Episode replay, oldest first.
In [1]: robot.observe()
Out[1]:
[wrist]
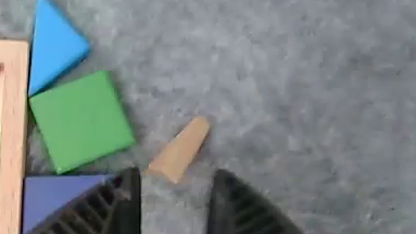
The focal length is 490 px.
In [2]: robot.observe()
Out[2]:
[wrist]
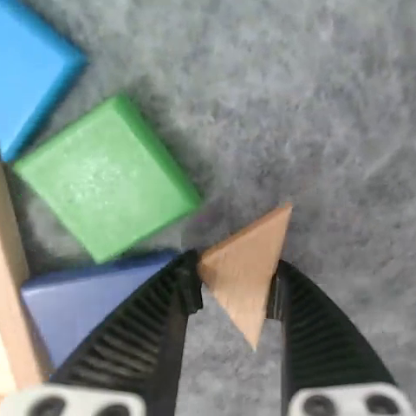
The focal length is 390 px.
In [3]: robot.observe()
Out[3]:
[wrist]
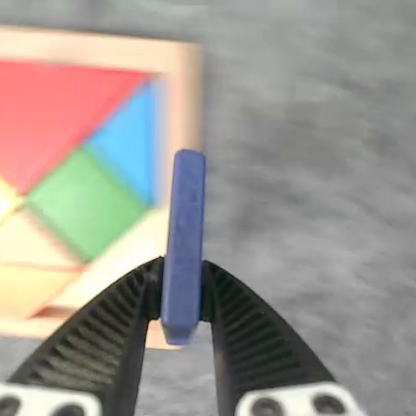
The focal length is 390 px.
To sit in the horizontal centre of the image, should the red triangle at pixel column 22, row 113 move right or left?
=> right
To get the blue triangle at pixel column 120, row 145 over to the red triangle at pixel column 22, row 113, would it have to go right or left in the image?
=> left
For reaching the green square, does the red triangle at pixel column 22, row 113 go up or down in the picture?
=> down
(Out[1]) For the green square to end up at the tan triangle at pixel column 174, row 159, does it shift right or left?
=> right
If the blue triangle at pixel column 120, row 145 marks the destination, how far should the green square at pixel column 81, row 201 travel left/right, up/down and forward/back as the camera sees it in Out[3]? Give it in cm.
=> right by 1.6cm, up by 2.0cm, back by 0.6cm
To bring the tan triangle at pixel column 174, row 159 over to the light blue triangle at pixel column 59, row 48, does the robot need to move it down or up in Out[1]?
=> up
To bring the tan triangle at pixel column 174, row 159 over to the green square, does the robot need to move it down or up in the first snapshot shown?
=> up
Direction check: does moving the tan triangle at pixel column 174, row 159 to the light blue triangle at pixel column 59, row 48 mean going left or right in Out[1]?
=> left
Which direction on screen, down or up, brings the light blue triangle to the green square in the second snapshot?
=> down
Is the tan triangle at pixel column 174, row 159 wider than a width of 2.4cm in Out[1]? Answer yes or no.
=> no
